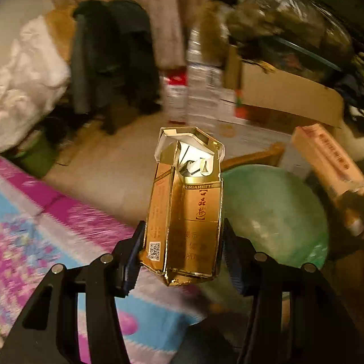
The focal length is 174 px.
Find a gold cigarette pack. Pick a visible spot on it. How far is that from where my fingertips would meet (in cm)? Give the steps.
Where the fingertips would meet: at (183, 228), depth ~ 13.1 cm
Gold cigarette pack: at (187, 211), depth ~ 10.0 cm
Forward = object depth - fingertip depth = 10.0 - 13.1 = -3.1 cm
Right of the fingertips ~ 0.2 cm
Down from the fingertips ~ -1.8 cm
Straight-line distance = sqrt(forward**2 + right**2 + down**2) = sqrt((-3.1)**2 + 0.2**2 + (-1.8)**2) = 3.6 cm
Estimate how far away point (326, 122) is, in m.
0.405
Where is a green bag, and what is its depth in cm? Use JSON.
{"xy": [276, 214], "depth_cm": 35.3}
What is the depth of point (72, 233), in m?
0.258
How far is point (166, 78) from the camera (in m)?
1.042
